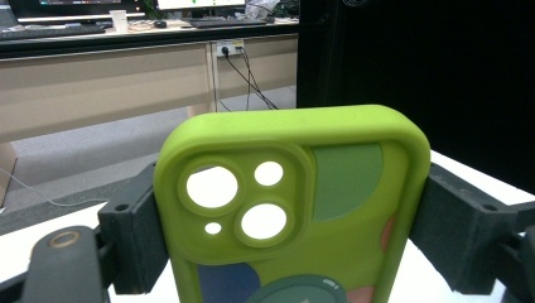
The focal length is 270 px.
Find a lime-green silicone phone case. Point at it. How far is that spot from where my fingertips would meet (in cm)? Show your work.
Where the fingertips would meet: pixel (290, 169), depth: about 11.4 cm
Lime-green silicone phone case: pixel (294, 235), depth: about 8.1 cm
Ahead = object depth - fingertip depth = 8.1 - 11.4 = -3.3 cm
Right of the fingertips: about -0.1 cm
Down from the fingertips: about 1.7 cm
Straight-line distance = sqrt(ahead^2 + right^2 + down^2) = sqrt((-3.3)^2 + (-0.1)^2 + 1.7^2) = 3.7 cm
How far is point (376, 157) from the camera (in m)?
0.077
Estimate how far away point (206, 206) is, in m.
0.075
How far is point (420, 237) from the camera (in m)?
0.085
